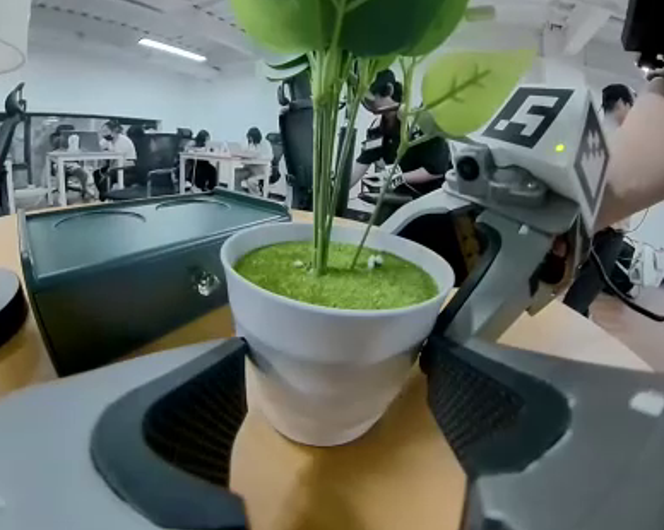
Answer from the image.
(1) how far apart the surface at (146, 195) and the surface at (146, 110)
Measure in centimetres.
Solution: That's roughly 369.6 cm.
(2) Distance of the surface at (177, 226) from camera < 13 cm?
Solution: no
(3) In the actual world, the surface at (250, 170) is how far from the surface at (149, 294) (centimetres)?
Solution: 409.3 cm or so.
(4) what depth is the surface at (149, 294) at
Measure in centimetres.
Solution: The depth is 16.4 cm.
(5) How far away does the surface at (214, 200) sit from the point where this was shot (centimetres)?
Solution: The surface at (214, 200) sits about 30.5 cm away.
